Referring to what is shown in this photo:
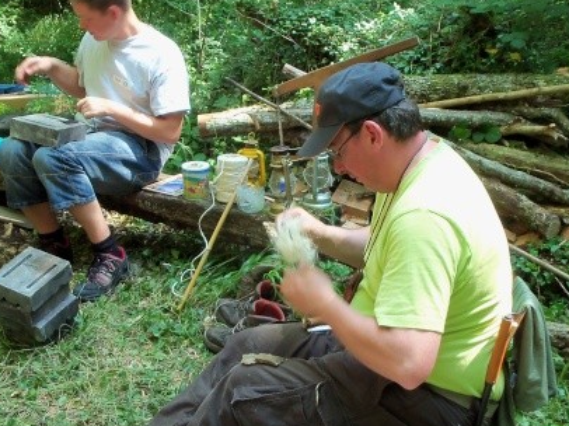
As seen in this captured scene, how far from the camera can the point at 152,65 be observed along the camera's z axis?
13.2ft

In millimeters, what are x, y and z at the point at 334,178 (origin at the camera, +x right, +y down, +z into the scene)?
(337, -244, 4869)

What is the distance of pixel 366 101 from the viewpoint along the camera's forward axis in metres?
2.11

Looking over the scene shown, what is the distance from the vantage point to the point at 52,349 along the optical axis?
3.59m

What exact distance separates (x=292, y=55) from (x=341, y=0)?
2.42 ft

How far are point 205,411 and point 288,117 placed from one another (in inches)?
117

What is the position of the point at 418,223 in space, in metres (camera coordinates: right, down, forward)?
(0.37, 0.03, 2.01)

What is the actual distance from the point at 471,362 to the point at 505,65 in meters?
4.13

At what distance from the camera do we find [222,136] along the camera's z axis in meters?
5.22

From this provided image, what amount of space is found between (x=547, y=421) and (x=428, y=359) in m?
1.61

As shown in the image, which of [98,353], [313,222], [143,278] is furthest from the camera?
[143,278]

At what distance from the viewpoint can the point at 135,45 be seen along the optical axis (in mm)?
4069

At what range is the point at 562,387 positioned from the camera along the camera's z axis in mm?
3512

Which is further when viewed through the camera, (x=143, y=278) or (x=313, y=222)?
(x=143, y=278)

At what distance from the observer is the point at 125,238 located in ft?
15.4

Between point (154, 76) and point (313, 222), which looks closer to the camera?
point (313, 222)

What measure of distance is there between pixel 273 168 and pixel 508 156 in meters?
1.65

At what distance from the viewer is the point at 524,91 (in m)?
5.10

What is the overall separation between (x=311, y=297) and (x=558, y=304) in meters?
2.59

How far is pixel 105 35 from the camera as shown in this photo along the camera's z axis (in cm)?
403

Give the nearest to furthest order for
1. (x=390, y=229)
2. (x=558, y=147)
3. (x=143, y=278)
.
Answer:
(x=390, y=229) → (x=143, y=278) → (x=558, y=147)

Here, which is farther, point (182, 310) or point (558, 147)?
point (558, 147)

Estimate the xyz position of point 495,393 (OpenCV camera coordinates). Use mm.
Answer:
(647, 550, 2293)
